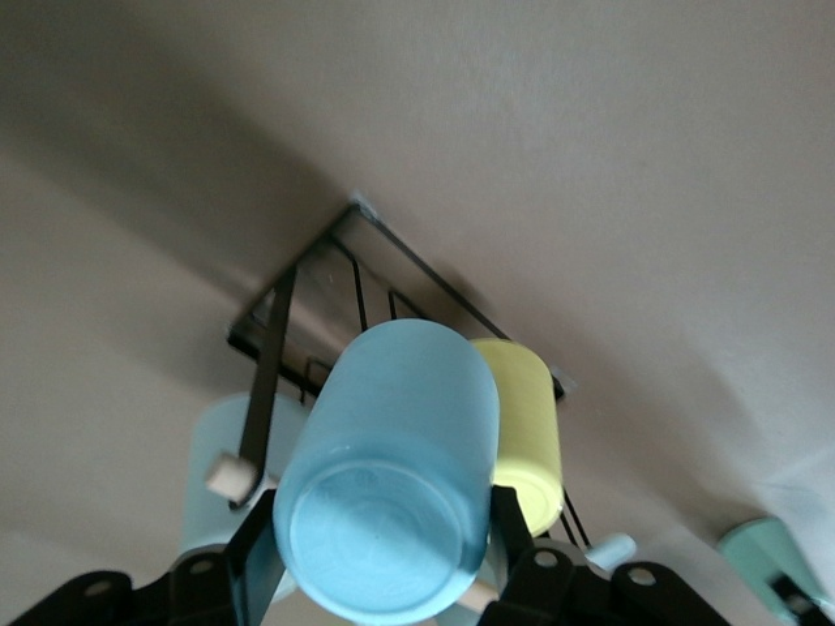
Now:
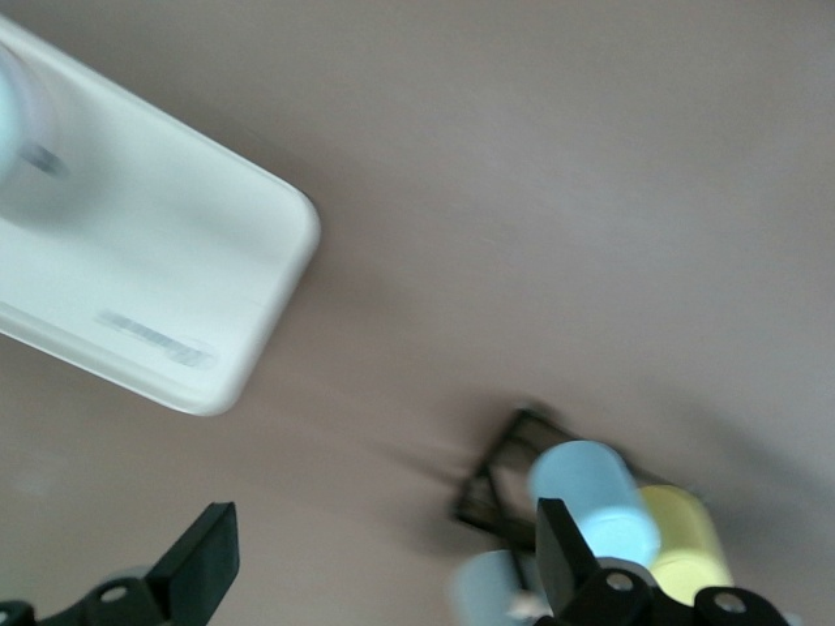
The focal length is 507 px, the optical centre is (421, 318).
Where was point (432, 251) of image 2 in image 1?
out of view
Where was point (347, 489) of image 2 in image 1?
[63, 270]
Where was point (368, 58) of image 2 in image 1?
out of view
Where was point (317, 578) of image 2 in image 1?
[20, 392]
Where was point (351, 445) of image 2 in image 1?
[67, 197]
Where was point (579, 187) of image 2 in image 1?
out of view
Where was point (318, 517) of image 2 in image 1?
[15, 303]
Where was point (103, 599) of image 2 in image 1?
on the gripper
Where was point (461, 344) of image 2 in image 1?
[266, 61]
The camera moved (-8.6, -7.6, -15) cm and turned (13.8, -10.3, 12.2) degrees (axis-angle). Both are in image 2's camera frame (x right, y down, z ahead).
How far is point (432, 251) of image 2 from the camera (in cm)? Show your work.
In image 1: out of view, so can't triangulate
Depth by eye ≈ 42.1 cm
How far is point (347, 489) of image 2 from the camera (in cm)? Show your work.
In image 1: (63, 270)
Lens distortion: small
Without the rotation = (63, 270) rotated by (-13.8, 10.3, -12.2) degrees = (190, 453)
Parallax in x = 190 − 347 = -157 px
Pixels from centre = 190 − 421 = -231 px
Depth = (focal length × move right − pixels from centre × move ahead) ÷ parallax = (507 × (-8.6) − (-231) × (-15)) ÷ (-157) = (-4360.2 − 3465) ÷ (-157) = -7825.2 ÷ (-157) = 49.8 cm
